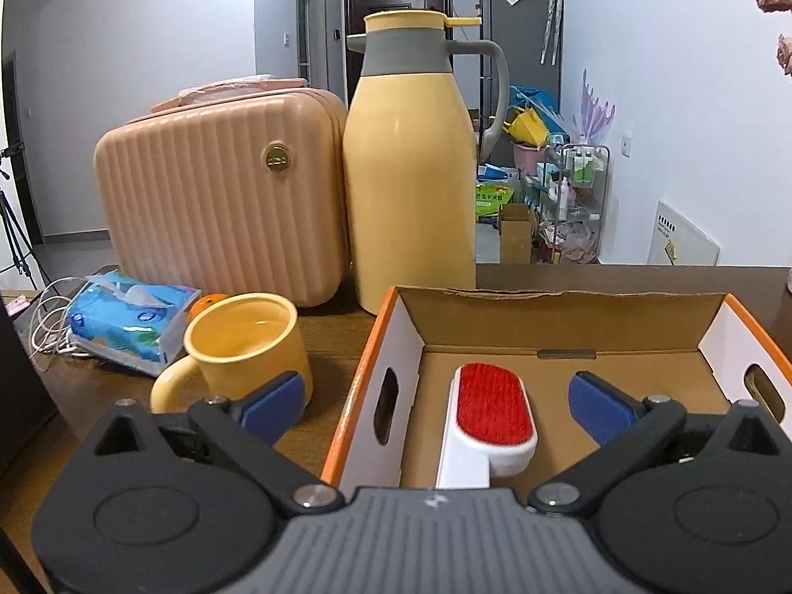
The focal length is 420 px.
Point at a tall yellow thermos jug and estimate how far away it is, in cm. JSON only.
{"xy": [412, 169], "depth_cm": 37.3}
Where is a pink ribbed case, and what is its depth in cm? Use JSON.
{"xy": [218, 197], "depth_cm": 37.3}
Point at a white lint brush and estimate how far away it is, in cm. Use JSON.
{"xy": [493, 413], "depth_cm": 24.2}
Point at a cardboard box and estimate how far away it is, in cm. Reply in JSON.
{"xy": [551, 319], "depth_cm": 36.1}
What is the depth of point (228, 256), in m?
0.402
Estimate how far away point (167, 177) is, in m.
0.358
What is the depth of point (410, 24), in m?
0.330
